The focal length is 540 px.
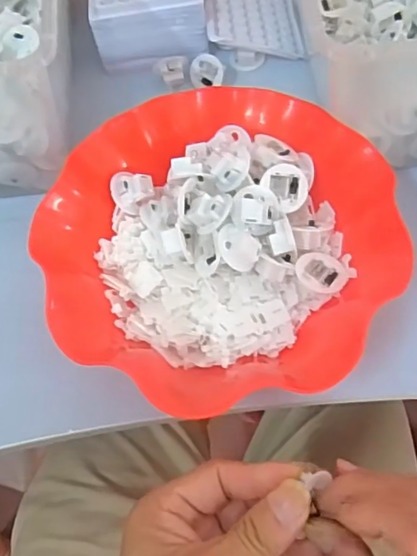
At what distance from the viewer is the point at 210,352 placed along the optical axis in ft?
1.133

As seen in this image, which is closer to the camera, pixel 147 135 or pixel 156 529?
pixel 156 529

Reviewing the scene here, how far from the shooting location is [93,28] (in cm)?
45.6

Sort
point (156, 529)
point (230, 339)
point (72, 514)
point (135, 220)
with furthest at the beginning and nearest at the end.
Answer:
point (72, 514) → point (135, 220) → point (230, 339) → point (156, 529)

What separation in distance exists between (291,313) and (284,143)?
0.124 m

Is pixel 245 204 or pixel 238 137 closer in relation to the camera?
pixel 245 204

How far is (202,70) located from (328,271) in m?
0.231

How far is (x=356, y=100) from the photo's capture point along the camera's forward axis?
37.1 cm

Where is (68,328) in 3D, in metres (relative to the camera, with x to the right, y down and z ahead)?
(-0.082, 0.029, 0.321)

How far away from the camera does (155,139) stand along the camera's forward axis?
0.392 metres

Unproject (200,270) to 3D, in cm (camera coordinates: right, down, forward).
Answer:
(-0.5, -0.6, 37.0)

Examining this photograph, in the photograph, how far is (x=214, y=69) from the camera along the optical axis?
461 millimetres

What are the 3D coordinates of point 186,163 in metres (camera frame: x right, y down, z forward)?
(-0.015, -0.077, 0.361)

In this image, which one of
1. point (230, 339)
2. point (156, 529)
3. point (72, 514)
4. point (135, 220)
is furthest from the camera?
point (72, 514)

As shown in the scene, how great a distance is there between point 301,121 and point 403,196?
10.2cm

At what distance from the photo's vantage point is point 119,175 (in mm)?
381

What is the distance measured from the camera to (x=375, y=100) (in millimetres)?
363

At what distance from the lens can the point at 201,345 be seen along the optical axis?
0.348m

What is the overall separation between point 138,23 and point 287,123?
16.8 cm

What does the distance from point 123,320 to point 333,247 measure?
14.8cm

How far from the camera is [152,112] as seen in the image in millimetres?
385

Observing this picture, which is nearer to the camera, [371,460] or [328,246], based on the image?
[328,246]

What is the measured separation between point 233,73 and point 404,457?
37.7 centimetres
